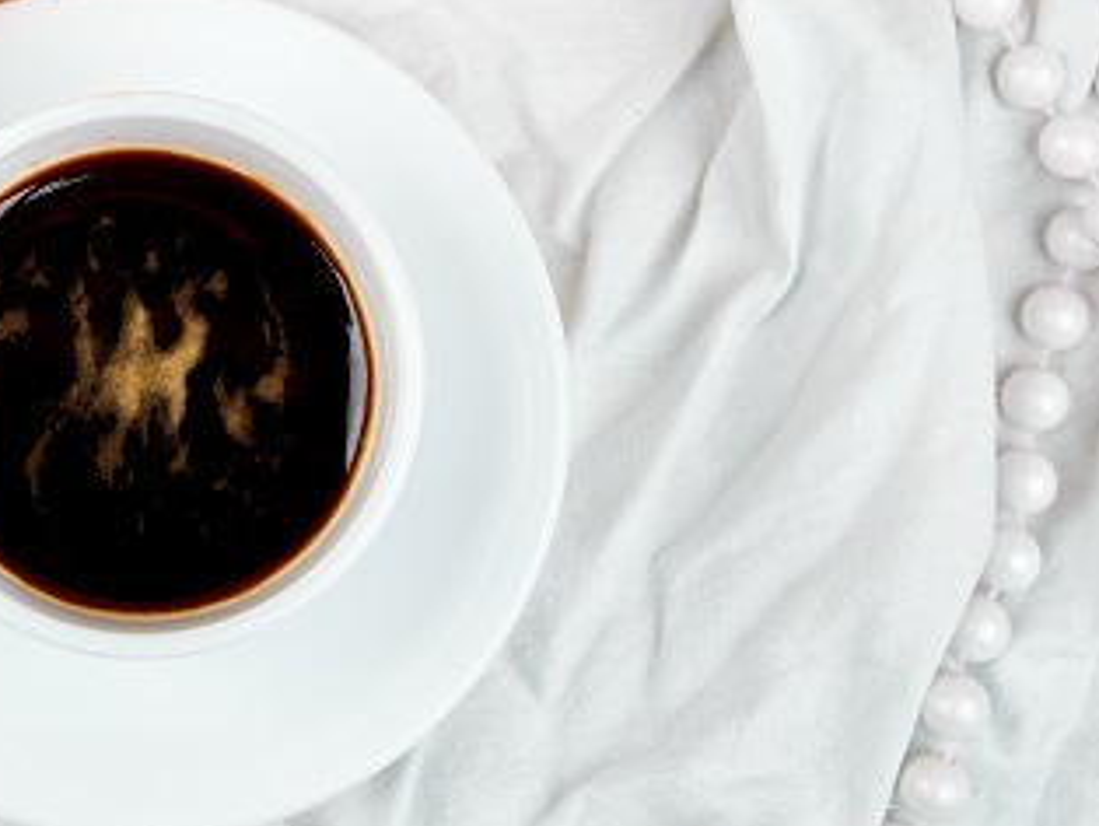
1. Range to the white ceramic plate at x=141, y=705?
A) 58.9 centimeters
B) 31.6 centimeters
A
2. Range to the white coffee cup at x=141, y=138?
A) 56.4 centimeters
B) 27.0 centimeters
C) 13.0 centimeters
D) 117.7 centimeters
A
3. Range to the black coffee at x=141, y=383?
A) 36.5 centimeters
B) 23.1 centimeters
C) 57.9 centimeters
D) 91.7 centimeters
C
